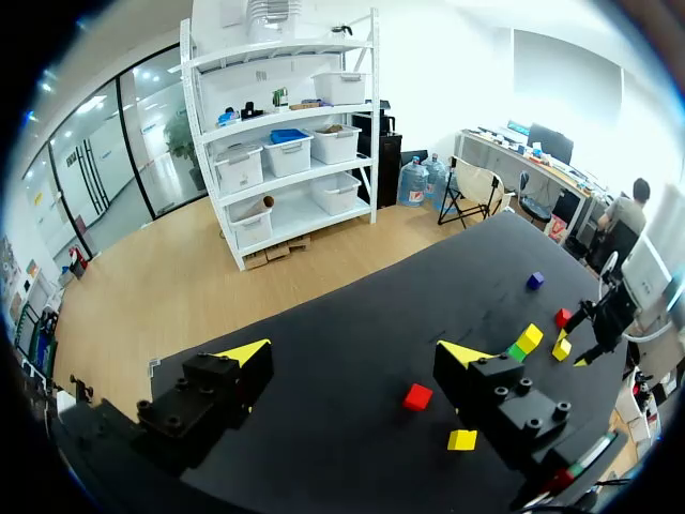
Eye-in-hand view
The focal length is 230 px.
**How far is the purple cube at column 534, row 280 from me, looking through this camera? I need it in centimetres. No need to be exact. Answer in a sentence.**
The distance from the camera to the purple cube at column 534, row 280 is 41 centimetres.

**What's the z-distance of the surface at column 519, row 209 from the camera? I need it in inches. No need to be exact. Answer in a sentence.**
In this image, the depth of the surface at column 519, row 209 is roughly 83 inches.

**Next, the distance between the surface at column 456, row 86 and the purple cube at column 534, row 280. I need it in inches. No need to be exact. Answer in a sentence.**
Measured in 3D, the distance from the surface at column 456, row 86 to the purple cube at column 534, row 280 is 100 inches.

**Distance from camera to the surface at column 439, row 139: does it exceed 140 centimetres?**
Yep

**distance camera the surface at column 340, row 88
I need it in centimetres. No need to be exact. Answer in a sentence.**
The depth of the surface at column 340, row 88 is 104 centimetres.

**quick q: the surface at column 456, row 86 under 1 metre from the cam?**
Nope

